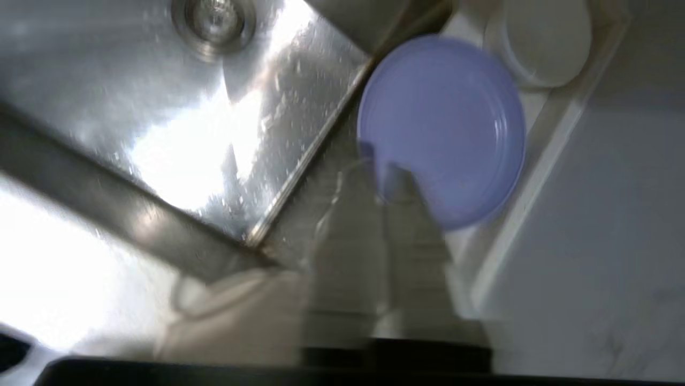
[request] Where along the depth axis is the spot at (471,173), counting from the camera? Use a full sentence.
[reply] From where the picture was taken, the spot at (471,173) is about 37.2 cm away.
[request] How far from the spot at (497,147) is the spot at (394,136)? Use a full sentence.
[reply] Measured in 3D, the distance from the spot at (394,136) to the spot at (497,147) is 11.5 cm.
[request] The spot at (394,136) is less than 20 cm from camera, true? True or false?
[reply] false
